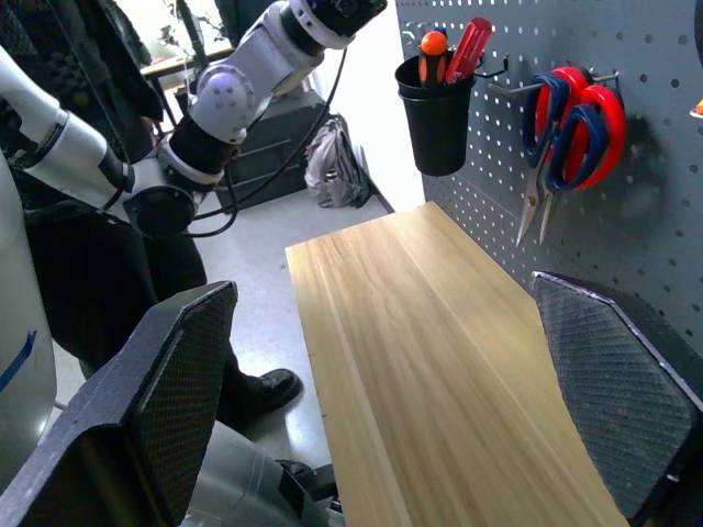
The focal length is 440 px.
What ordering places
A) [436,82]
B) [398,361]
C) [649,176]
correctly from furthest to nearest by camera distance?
1. [398,361]
2. [436,82]
3. [649,176]

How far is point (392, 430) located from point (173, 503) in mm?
377

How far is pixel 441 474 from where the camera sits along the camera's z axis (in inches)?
14.57

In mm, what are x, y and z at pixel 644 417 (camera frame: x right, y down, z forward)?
(46, 24, 65)

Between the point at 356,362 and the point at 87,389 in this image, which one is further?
the point at 356,362

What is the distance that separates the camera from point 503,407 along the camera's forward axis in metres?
0.408

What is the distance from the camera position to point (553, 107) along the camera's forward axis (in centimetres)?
30.8

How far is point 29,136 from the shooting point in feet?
1.155

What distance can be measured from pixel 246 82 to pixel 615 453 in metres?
0.386

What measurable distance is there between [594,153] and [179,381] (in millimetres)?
316

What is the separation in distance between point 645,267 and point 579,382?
0.317 metres

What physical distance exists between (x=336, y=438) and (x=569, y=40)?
400mm

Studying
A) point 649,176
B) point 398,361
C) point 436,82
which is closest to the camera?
point 649,176

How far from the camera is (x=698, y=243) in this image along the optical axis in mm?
283

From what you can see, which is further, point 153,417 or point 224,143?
point 224,143

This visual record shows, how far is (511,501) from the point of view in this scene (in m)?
0.338

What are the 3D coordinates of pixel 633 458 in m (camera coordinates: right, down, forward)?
(0.046, 0.031, 0.069)

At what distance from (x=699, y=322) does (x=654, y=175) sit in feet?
0.366

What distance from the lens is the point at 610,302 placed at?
0.243 ft

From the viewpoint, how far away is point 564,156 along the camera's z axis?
0.323 meters

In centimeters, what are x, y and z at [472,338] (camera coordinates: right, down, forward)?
(14.5, 8.5, 49.1)

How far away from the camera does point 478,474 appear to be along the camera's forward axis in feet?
1.186
